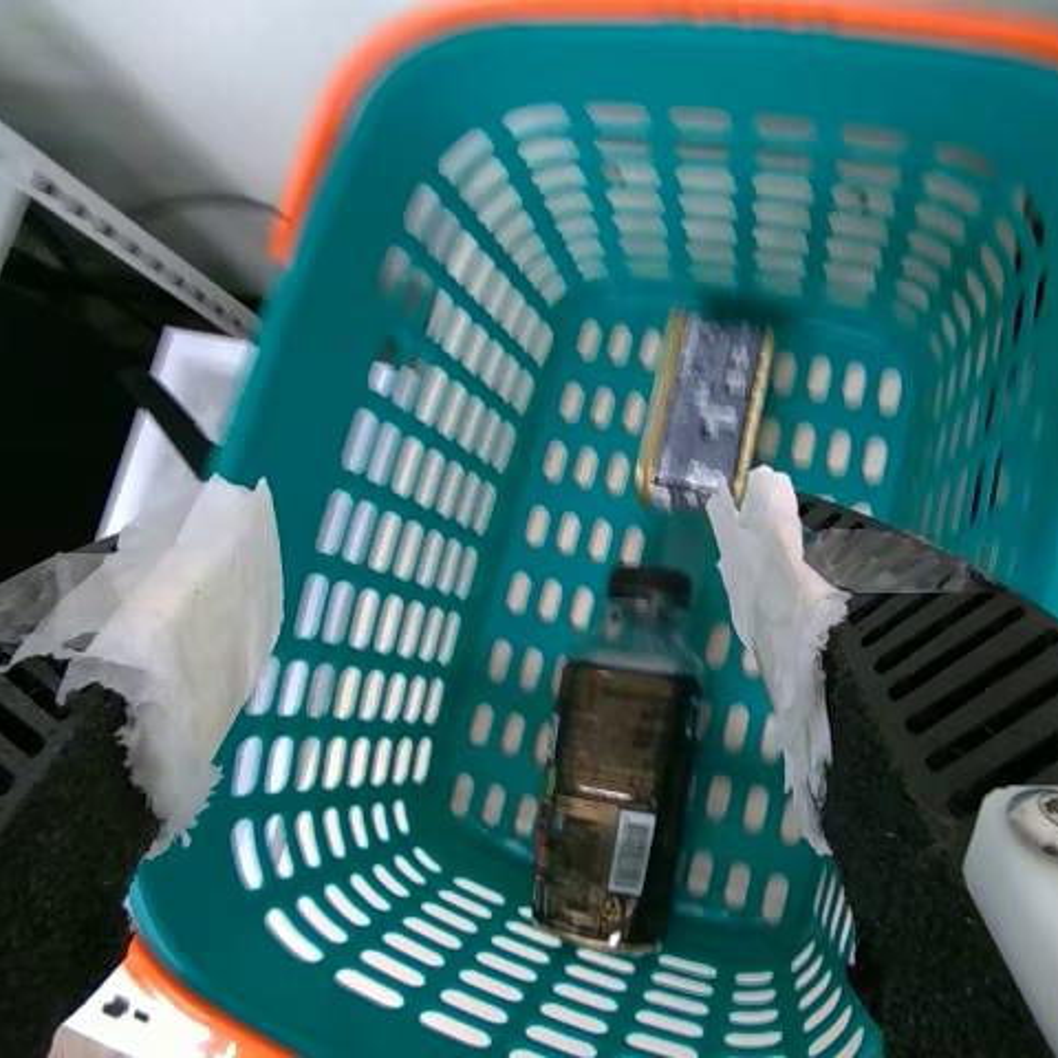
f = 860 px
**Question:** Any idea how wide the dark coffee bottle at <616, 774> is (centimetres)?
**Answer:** 6 centimetres, roughly.

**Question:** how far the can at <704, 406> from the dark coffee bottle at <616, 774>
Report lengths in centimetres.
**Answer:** Around 18 centimetres, point to point.

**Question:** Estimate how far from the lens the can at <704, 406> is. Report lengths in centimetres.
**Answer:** Around 42 centimetres.

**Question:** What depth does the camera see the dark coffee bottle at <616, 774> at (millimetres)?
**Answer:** That's 367 millimetres.

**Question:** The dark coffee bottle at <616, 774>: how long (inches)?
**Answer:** Somewhere around 6 inches.

